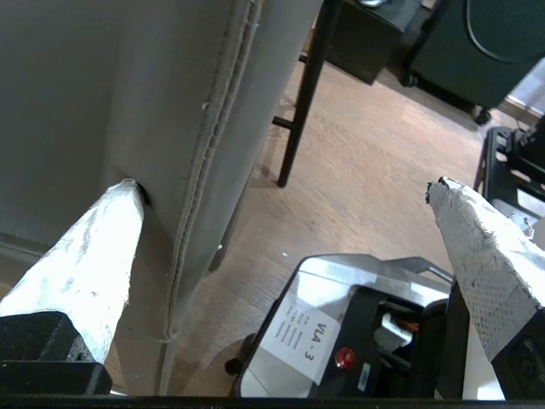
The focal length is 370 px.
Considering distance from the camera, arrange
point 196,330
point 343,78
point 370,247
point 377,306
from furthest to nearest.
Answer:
point 343,78
point 370,247
point 196,330
point 377,306

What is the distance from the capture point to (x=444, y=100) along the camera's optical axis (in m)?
1.494

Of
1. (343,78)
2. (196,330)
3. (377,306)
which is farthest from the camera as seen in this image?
(343,78)

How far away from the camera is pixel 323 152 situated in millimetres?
1170

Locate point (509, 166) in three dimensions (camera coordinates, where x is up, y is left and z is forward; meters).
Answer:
(0.057, -0.357, 0.565)

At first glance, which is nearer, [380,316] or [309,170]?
[380,316]

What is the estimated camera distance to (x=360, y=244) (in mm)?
1019

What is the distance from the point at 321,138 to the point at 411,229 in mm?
397

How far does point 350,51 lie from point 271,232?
720mm

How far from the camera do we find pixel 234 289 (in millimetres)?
858

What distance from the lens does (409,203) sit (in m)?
1.151

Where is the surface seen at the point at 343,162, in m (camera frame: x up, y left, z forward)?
(0.131, -0.222, 1.171)

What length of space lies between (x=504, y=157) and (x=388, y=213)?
54.0cm

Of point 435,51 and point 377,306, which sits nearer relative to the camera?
point 377,306

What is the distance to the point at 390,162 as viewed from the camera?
1227 millimetres

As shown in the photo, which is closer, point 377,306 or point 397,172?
point 377,306

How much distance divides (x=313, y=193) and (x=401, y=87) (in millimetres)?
700

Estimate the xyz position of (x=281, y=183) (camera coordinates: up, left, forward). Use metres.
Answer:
(0.059, -0.026, 1.046)

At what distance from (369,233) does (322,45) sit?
20.91 inches

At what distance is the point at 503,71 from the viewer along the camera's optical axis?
1263mm

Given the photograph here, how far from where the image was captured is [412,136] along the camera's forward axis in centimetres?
133.6

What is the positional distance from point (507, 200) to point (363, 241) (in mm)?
520

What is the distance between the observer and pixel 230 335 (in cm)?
79.1
